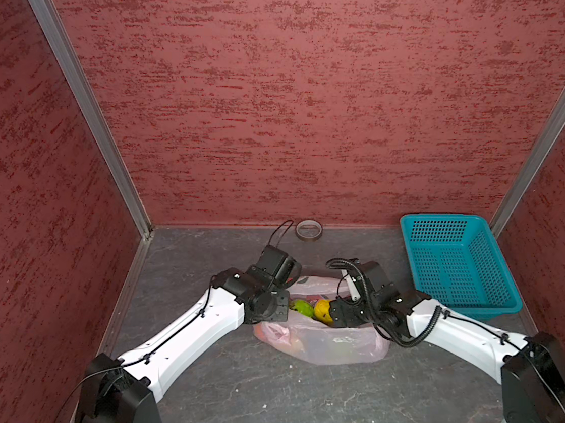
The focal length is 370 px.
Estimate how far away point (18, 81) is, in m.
0.704
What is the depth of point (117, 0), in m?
0.766
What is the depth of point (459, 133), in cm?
100.5
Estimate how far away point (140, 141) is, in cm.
102.2
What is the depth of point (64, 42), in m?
0.811
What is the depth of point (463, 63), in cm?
86.2
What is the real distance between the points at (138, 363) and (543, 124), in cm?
112.1
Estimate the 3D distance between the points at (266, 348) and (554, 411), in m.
0.649
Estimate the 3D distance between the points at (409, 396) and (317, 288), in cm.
35.0
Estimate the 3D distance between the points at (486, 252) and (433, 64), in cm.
54.4
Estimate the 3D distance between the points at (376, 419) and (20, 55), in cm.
107.0
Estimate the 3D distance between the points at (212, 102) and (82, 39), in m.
0.304
